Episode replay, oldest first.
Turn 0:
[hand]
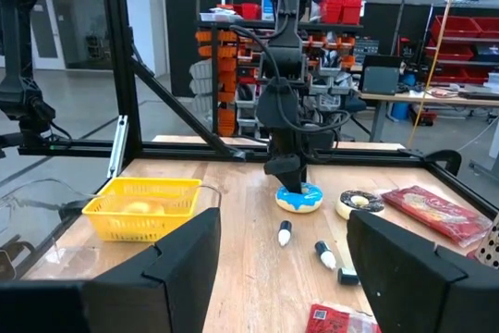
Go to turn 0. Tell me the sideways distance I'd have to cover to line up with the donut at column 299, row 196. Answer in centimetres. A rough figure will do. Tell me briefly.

7 cm to the right, approximately.

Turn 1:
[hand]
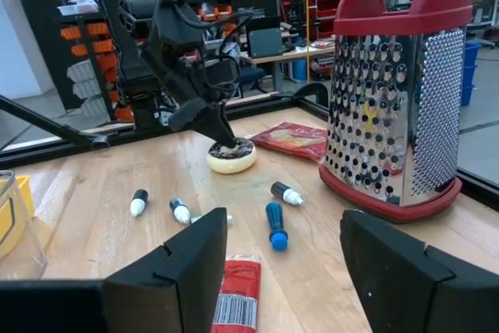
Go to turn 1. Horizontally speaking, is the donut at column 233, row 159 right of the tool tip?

No.

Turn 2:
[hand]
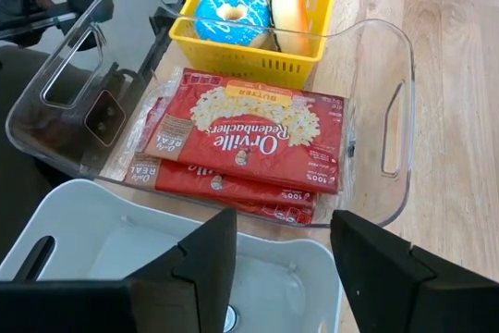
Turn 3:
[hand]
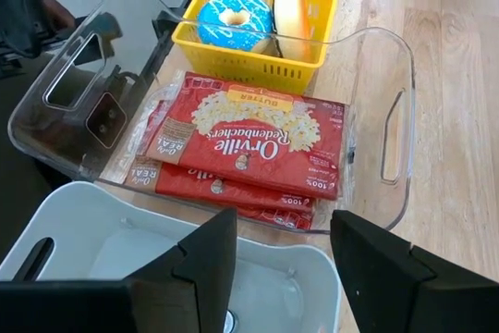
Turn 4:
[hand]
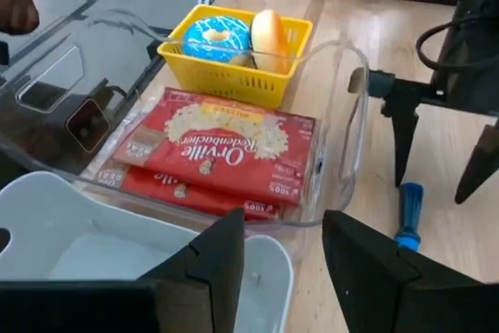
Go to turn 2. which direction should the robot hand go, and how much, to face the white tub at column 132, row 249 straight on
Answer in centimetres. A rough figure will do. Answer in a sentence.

The offset is 11 cm to the left and 10 cm down.

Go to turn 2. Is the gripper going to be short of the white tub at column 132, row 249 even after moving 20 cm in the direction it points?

No.

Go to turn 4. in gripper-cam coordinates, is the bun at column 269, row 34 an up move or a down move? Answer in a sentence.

Go up.

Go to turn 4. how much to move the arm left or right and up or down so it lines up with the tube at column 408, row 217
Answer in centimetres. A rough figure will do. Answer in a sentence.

Adjust 12 cm to the right and 7 cm down.

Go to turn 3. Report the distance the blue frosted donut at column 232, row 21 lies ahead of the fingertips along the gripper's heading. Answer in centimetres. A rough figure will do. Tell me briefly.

24 cm along the approach axis.

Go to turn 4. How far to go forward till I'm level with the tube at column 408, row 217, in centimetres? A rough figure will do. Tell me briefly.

13 cm.

